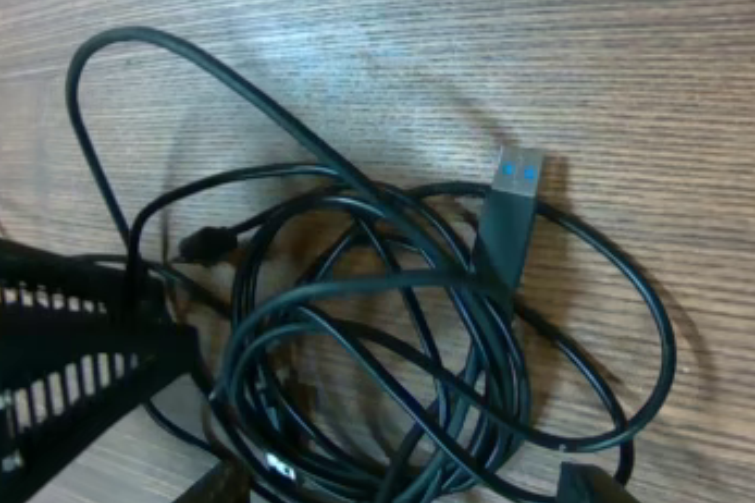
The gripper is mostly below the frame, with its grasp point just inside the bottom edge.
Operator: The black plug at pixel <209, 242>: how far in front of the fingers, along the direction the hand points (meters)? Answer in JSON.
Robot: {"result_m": 0.16}
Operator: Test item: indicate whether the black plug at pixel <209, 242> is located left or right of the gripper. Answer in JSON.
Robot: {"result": "left"}
